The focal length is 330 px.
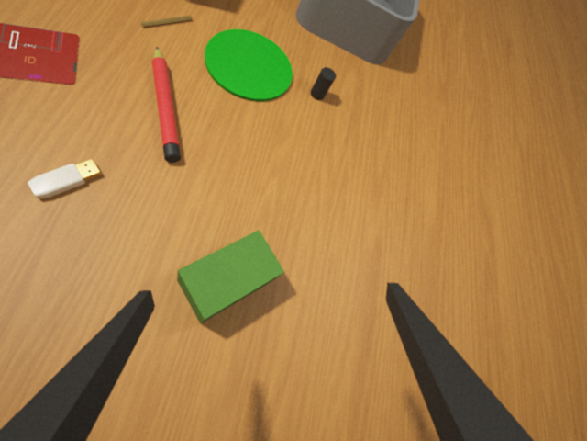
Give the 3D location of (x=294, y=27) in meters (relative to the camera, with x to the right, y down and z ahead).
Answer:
(0.002, -0.220, 0.380)

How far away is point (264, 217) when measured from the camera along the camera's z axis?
281 mm

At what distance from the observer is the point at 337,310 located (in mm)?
271

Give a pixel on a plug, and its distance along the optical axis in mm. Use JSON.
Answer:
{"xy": [62, 179], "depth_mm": 233}

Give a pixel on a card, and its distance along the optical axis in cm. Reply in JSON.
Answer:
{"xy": [38, 54], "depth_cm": 26.8}

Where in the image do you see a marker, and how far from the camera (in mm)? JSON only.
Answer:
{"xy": [165, 108], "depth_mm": 274}

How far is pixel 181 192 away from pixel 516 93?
49.1 centimetres

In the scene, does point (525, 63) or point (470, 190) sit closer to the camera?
point (470, 190)

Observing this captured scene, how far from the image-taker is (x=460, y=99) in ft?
1.415

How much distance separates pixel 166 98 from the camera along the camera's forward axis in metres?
0.278

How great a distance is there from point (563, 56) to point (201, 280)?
27.97 inches

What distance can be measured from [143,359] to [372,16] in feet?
1.245

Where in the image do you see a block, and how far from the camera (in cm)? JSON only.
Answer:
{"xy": [228, 275], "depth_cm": 22.0}

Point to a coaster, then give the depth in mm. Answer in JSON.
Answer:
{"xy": [248, 65], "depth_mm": 331}

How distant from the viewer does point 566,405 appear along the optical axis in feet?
1.012

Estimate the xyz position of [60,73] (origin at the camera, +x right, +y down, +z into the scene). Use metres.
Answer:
(-0.188, -0.118, 0.268)

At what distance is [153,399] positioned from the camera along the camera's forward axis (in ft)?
0.688

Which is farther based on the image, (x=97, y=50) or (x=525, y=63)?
(x=525, y=63)

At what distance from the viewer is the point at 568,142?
47.6 centimetres

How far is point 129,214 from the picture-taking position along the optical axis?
24.6 centimetres

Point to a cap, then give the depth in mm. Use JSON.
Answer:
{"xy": [323, 84], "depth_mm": 329}

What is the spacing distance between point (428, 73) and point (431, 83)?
1.5 centimetres

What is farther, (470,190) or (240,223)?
(470,190)
